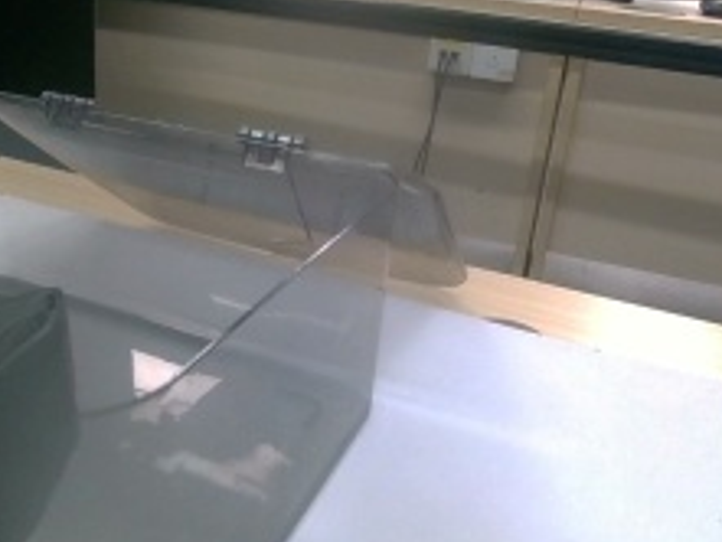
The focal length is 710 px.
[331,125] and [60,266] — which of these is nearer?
[60,266]

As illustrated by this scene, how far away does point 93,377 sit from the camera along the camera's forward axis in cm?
29.9

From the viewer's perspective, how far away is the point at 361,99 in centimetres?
149.3

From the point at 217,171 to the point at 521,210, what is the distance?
1.261 m

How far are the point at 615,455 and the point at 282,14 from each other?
98.0 centimetres

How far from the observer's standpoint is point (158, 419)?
0.139 m

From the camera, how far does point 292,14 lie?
1.104 meters

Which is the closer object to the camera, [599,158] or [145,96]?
[599,158]

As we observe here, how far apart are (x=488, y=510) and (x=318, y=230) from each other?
0.124 metres

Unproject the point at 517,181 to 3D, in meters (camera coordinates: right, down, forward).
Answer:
(0.323, -0.186, 1.468)

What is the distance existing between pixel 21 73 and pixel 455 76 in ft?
2.759

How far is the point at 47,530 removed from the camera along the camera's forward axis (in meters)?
0.146

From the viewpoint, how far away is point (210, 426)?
15.8 cm

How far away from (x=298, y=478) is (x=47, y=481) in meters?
0.148

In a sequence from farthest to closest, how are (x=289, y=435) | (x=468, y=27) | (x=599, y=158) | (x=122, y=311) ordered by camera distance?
1. (x=599, y=158)
2. (x=468, y=27)
3. (x=122, y=311)
4. (x=289, y=435)

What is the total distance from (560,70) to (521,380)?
1.160 metres

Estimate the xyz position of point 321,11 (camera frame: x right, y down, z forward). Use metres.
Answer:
(-0.061, -0.402, 1.090)

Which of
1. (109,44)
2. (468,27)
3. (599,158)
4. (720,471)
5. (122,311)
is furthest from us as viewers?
(109,44)

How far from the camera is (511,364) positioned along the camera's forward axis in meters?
0.331

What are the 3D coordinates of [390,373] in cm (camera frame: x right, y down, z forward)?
(1.3, 4.6, 31.7)

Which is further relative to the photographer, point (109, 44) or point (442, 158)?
point (109, 44)

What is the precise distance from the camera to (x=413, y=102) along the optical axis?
1.453 m

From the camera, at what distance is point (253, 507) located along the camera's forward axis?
194mm
